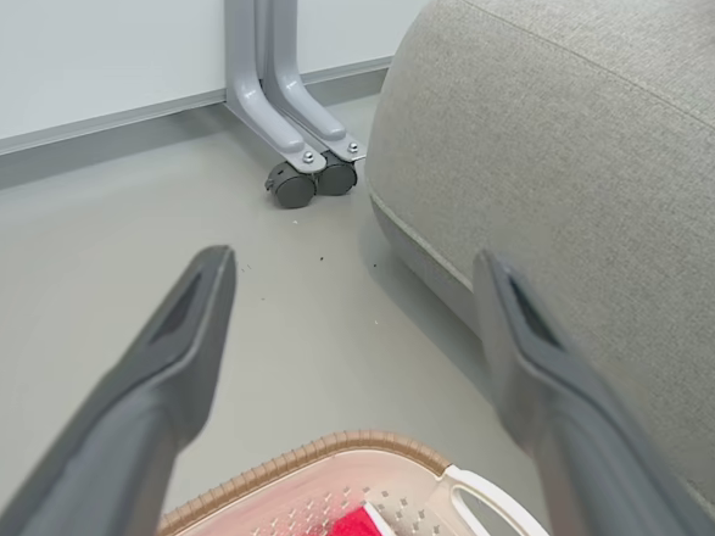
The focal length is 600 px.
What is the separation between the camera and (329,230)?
0.74 m

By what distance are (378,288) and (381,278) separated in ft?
0.06

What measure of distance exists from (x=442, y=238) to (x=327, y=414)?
194 millimetres

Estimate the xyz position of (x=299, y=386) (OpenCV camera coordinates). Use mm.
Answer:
(-56, 113, 574)

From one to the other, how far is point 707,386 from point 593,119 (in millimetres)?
186

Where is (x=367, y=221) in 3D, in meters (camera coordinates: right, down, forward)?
(0.013, -0.061, 0.761)

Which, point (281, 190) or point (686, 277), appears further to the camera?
point (281, 190)

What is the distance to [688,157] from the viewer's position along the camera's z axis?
36.6 centimetres

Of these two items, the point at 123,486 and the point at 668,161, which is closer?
the point at 123,486

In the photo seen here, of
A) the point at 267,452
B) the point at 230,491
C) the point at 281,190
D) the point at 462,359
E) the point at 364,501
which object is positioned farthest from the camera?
the point at 281,190

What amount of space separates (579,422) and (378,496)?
35.7 cm

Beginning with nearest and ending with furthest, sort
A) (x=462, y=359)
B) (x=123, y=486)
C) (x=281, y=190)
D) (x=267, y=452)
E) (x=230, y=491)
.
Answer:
(x=123, y=486), (x=230, y=491), (x=267, y=452), (x=462, y=359), (x=281, y=190)

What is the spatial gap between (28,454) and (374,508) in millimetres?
293

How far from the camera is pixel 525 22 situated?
0.45m

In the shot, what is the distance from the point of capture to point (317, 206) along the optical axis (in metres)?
0.77

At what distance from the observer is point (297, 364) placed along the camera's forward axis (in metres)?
0.59

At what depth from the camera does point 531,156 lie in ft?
1.43

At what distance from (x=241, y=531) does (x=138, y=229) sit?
42.9 centimetres

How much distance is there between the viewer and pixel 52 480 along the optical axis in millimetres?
65

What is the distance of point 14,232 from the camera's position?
65.9cm

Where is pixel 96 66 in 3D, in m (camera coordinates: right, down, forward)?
(-0.304, -0.236, 0.670)

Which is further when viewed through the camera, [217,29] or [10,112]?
[217,29]

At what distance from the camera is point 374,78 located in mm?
978
